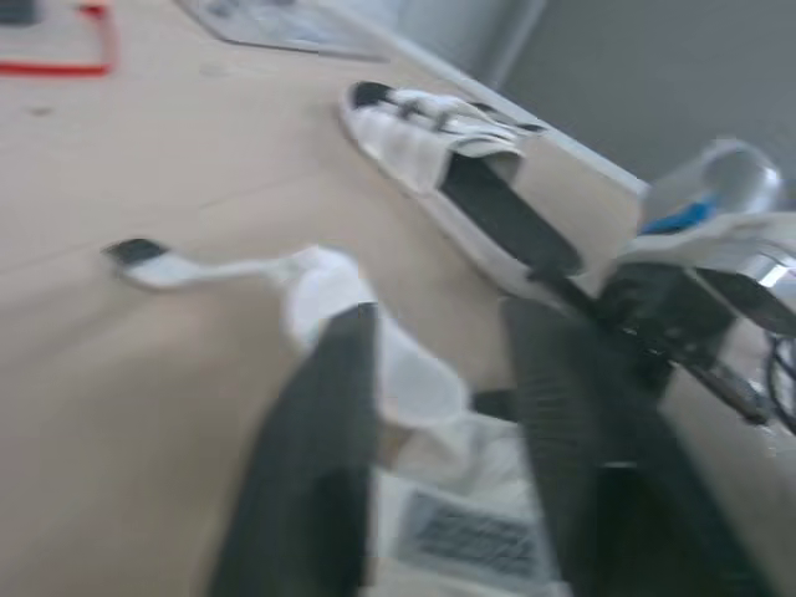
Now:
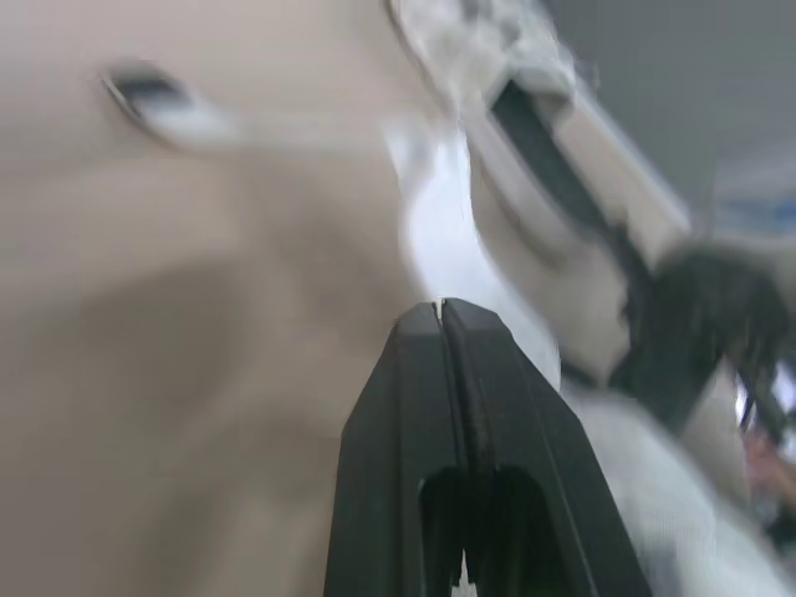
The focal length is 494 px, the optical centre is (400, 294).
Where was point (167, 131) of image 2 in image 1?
[153, 281]
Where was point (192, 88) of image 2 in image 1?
[172, 248]
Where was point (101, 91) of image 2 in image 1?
[100, 265]
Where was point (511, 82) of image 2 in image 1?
[456, 154]
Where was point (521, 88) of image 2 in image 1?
[469, 156]
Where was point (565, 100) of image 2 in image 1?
[513, 154]
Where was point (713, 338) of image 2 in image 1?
[657, 338]
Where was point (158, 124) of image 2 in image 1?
[145, 278]
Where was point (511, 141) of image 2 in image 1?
[470, 203]
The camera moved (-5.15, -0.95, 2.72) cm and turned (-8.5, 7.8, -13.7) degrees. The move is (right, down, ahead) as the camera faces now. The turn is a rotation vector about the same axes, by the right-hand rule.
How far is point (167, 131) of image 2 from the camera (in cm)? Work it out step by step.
Same point in image 1: (153, 281)
Lens distortion: small
Corrected for the turn = (153, 281) rotated by (8.5, -7.8, 13.7) degrees = (76, 129)
Disparity in x = 76 - 167 = -91 px
Pixels from centre = 76 - 400 = -324 px
Depth = (focal length · move right - pixels from centre · move ahead) / disparity = (494 · (-5.15) - (-324) · 2.72) / (-91) = (-2544.1 - (-881.28)) / (-91) = -1662.82 / (-91) = 18.3 cm
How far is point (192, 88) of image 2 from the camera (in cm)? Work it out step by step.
Same point in image 1: (172, 248)
Lens distortion: small
Corrected for the turn = (172, 248) rotated by (8.5, -7.8, 13.7) degrees = (104, 98)
Disparity in x = 104 - 192 = -88 px
Pixels from centre = 104 - 400 = -296 px
Depth = (focal length · move right - pixels from centre · move ahead) / disparity = (494 · (-5.15) - (-296) · 2.72) / (-88) = (-2544.1 - (-805.12)) / (-88) = -1738.98 / (-88) = 19.8 cm
